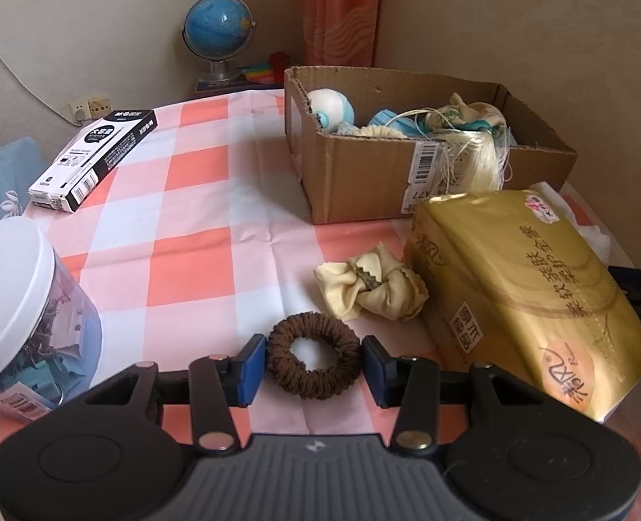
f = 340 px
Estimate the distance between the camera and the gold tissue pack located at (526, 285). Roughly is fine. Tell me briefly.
Maybe 12 centimetres.
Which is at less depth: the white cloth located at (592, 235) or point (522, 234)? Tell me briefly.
Point (522, 234), I think.
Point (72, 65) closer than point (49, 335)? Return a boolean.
False
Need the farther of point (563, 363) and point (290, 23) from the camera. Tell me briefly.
It's point (290, 23).
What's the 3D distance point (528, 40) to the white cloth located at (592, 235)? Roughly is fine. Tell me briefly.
29 centimetres
